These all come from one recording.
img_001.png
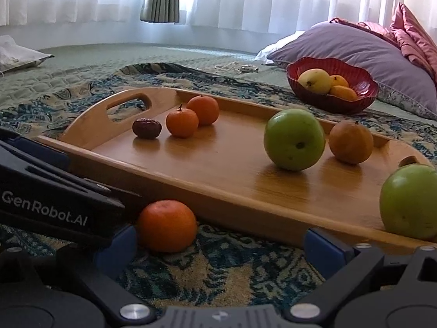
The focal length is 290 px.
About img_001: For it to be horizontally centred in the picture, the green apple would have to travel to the left.
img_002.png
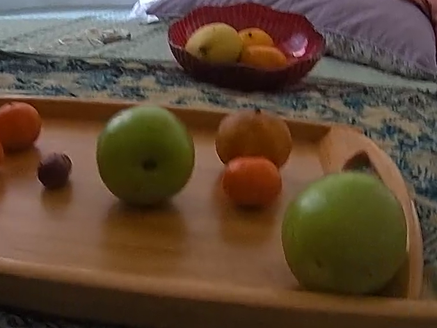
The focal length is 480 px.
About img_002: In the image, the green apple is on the left.
